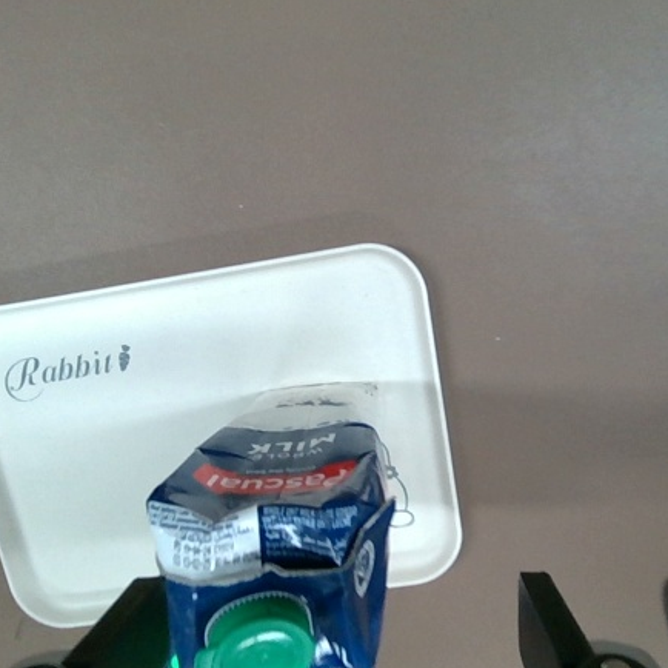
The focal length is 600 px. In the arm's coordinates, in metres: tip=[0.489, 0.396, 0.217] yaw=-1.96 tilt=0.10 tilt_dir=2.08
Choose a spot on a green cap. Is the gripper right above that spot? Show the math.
Green cap: at (257, 653)
Where the gripper would land: (352, 542)
Error right in the image: about -0.025 m
Error up in the image: about -0.021 m
Image right, in the arm's axes = (cos(yaw), sin(yaw)) = (cos(-1.96), sin(-1.96)) = (-0.379, -0.925)
Image up, in the arm's axes = (-sin(yaw), cos(yaw)) = (0.925, -0.379)
Move = error right * image right + error up * image up = -0.025 * (-0.379, -0.925) + (-0.021) * (0.925, -0.379) = (-0.010, 0.031) m
New position = tip + move = (0.489, 0.396) + (-0.010, 0.031) = (0.479, 0.427) m
Distance to move = sqrt((-0.010)^2 + 0.031^2) = 0.033 m
Lined up (within 0.02 m)? 0.033 >= 0.02, so no
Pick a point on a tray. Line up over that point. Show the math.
Tray: at (82, 394)
Where the gripper would land: (352, 542)
Error right in the image: about -0.189 m
Error up in the image: about 0.003 m
Image right, in the arm's axes = (cos(yaw), sin(yaw)) = (cos(-1.96), sin(-1.96)) = (-0.379, -0.925)
Image up, in the arm's axes = (-sin(yaw), cos(yaw)) = (0.925, -0.379)
Move = error right * image right + error up * image up = -0.189 * (-0.379, -0.925) + 0.003 * (0.925, -0.379) = (0.074, 0.174) m
New position = tip + move = (0.489, 0.396) + (0.074, 0.174) = (0.563, 0.570) m
Distance to move = sqrt(0.074^2 + 0.174^2) = 0.189 m
Lined up to begin with (within 0.02 m)? 0.189 >= 0.02, so no
